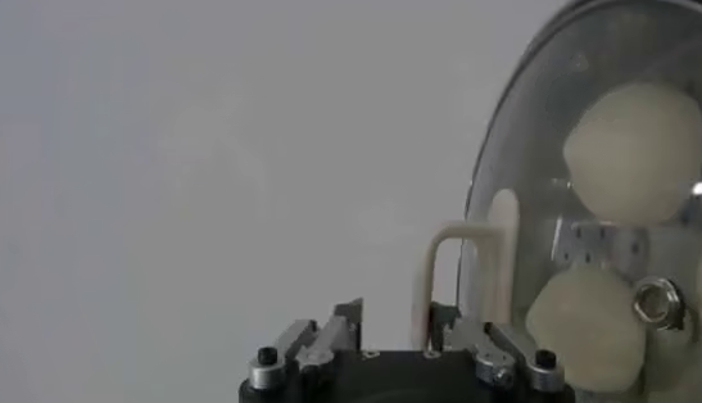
Question: Give me the depth of the surface at (158, 13). Use centimeters. Round it.
Answer: Roughly 55 centimetres.

Question: Please tell me the depth of the surface at (431, 149) as seen from the camera. Use centimeters. Round it.
Answer: The surface at (431, 149) sits about 54 centimetres away.

Question: The surface at (340, 42): less than 30 centimetres from camera? (Y/N)
Answer: N

Question: Compute the depth of the surface at (226, 199) in camera coordinates. Use centimeters. Round it.
Answer: The depth is 53 centimetres.

Question: Depth to the surface at (484, 62), please. Use centimeters. Round it.
Answer: The camera is 55 centimetres from the surface at (484, 62).

Question: Estimate the camera's range to the surface at (485, 41). Use centimeters. Round it.
Answer: Around 55 centimetres.

